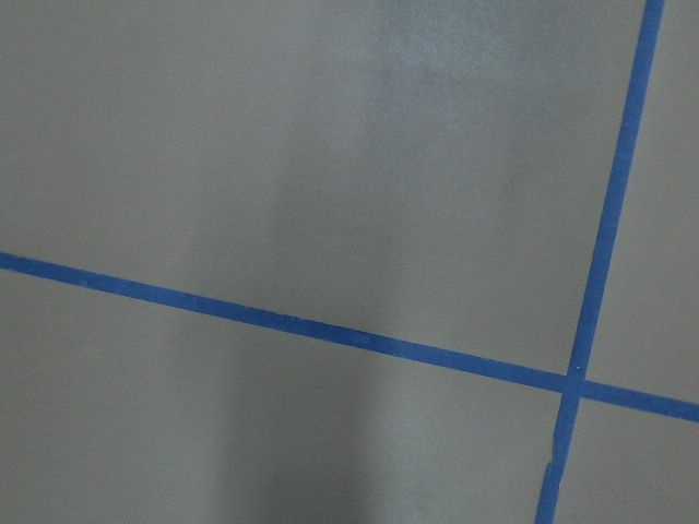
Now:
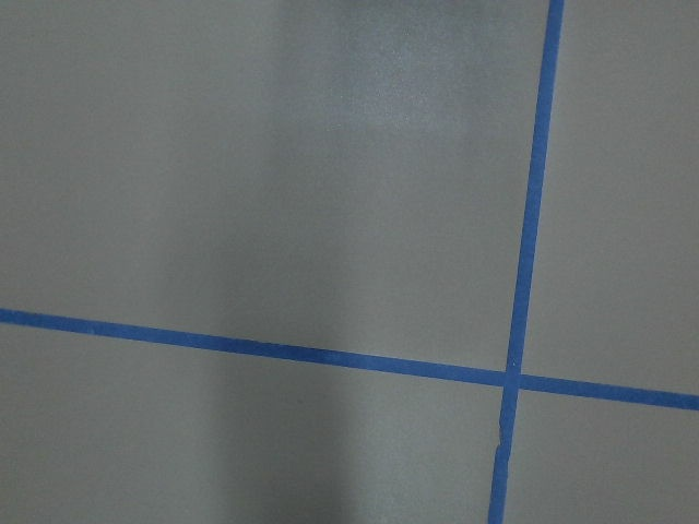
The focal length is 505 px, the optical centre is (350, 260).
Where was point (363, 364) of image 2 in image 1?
[396, 350]
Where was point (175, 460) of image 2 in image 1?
[167, 440]
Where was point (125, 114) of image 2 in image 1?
[143, 32]
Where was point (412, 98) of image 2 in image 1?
[484, 38]
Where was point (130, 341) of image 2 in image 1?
[127, 298]
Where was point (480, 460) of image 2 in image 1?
[525, 476]
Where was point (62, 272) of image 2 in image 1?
[57, 211]
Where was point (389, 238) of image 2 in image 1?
[441, 204]
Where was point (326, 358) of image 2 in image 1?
[353, 339]
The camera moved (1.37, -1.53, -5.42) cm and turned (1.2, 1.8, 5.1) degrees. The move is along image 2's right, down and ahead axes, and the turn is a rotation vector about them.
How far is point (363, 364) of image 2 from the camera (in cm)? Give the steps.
Same point in image 1: (396, 350)
Lens distortion: small
Without the rotation = (396, 350) rotated by (-1.2, -1.8, -5.1) degrees = (389, 357)
Disparity in x = 389 − 363 = 26 px
Pixels from centre = 389 − 350 = 39 px
Depth = (focal length × move right − pixels from centre × move ahead) / disparity = (505 × 1.37 − 39 × (-5.42)) / 26 = (691.85 − (-211.38)) / 26 = 903.23 / 26 = 34.7 cm
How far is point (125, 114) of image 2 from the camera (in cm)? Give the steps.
Same point in image 1: (143, 32)
Lens distortion: small
Without the rotation = (143, 32) rotated by (-1.2, -1.8, -5.1) degrees = (107, 62)
Disparity in y = 62 − 114 = -52 px
Pixels from centre = 62 − 260 = -198 px
Depth = (focal length × move down − pixels from centre × move ahead) / disparity = (505 × (-1.53) − (-198) × (-5.42)) / (-52) = (-772.65 − 1073.16) / (-52) = -1845.81 / (-52) = 35.5 cm
